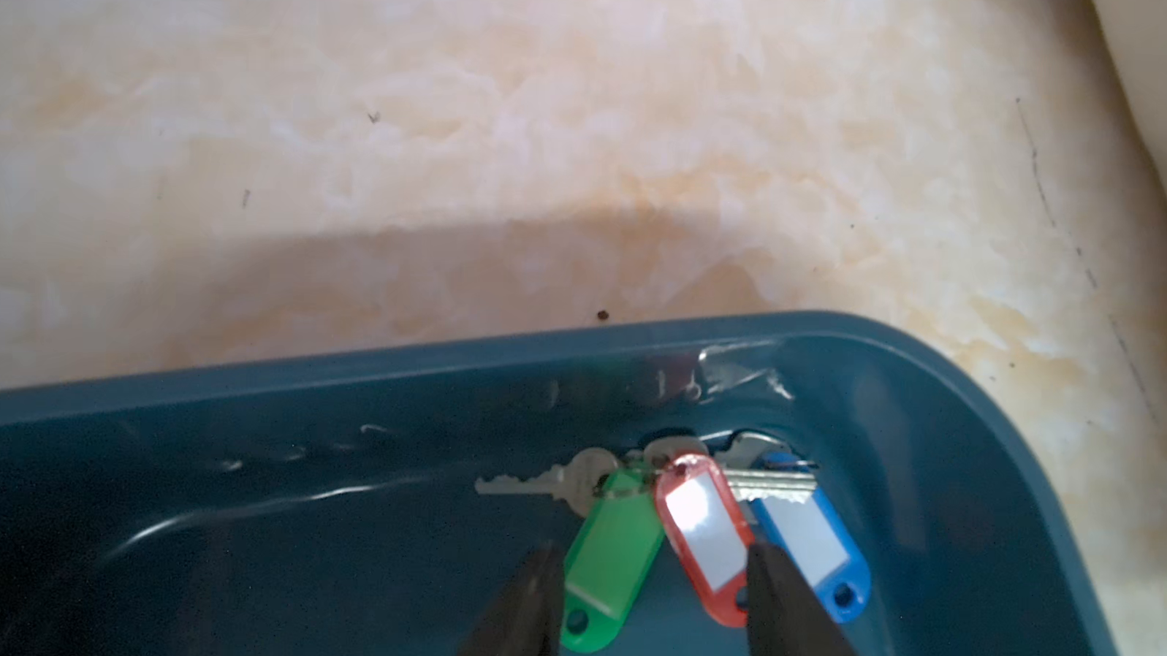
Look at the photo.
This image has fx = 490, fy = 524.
Is more or less of the blue-tagged key at [807, 529] found on the photo's right half than on its left half?
(1) more
(2) less
(1) more

If you walked around to the far side and faced the camera, would the pale-tagged key at [573, 483] be on your right or left relative to the blue-tagged key at [807, 529]?
(1) right
(2) left
(1) right

